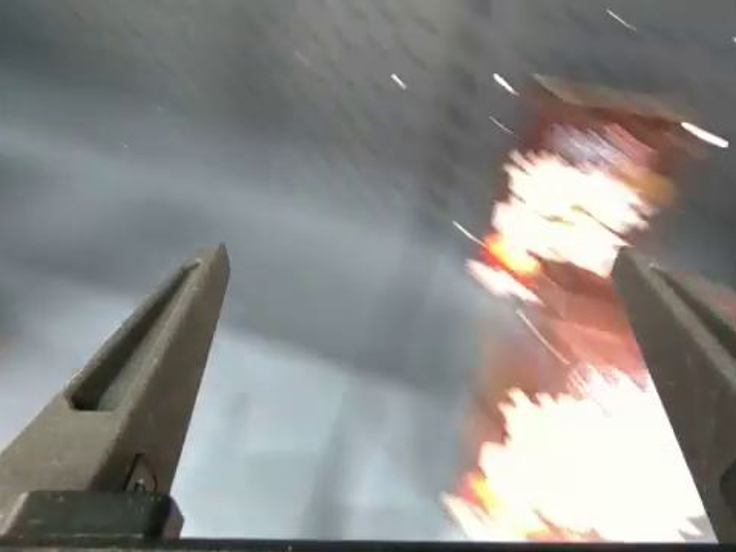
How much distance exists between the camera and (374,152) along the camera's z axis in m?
0.388

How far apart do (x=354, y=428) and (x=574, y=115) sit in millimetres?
245

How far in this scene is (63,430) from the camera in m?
0.073

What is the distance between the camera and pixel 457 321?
369 millimetres

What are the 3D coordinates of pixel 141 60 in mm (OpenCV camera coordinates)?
(-176, -169, 396)

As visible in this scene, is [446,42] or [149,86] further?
[149,86]

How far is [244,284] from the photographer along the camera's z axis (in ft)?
1.216

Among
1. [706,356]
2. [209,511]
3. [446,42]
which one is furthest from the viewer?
[446,42]

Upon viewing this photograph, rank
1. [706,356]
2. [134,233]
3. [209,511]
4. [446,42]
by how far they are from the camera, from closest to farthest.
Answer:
[706,356] → [209,511] → [446,42] → [134,233]

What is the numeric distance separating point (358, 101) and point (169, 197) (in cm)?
17.7

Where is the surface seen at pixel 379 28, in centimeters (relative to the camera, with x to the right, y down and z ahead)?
(0.8, -16.2, 32.6)

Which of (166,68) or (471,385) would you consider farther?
(166,68)

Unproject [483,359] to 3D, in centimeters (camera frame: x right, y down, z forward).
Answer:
(8.1, 5.8, 34.6)

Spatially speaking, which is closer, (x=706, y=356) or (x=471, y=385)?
(x=706, y=356)

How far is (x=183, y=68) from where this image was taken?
39.0 cm

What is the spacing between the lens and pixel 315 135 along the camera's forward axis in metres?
0.393

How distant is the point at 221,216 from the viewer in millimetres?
414

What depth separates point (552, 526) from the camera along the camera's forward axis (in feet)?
0.756

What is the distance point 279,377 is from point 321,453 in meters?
0.057

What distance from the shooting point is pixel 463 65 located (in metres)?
0.326

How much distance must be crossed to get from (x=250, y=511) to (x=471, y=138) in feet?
0.908

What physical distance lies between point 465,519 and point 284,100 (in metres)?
0.309

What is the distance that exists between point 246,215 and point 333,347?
0.485 ft
